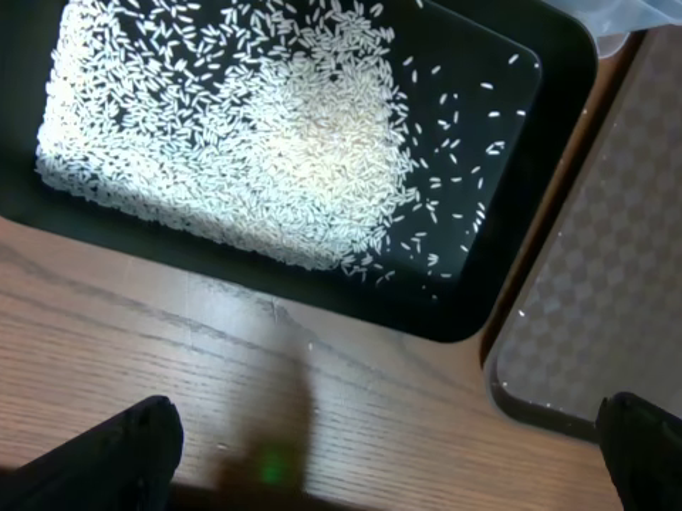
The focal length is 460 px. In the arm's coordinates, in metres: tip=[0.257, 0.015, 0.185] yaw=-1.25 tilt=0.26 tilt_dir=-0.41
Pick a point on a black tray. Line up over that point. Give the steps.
Black tray: pixel (398, 305)
Going straight down, the gripper lands at: (329, 229)
Gap right in the image ≈ 0.044 m
Gap up in the image ≈ -0.051 m
Image right, in the arm's axes = (cos(yaw), sin(yaw)) = (cos(-1.25), sin(-1.25)) = (0.315, -0.949)
Image up, in the arm's axes = (-sin(yaw), cos(yaw)) = (0.949, 0.315)
Move = gap right × image right + gap up × image up = 0.044 × (0.315, -0.949) + (-0.051) × (0.949, 0.315) = (-0.035, -0.058) m
Goal = tip + move = (0.257, 0.015) + (-0.035, -0.058) = (0.222, -0.043) m
Distance to move = √((-0.035)² + (-0.058)²) = 0.068 m
Already lined up (within 0.02 m)? 0.068 ≥ 0.02, so no
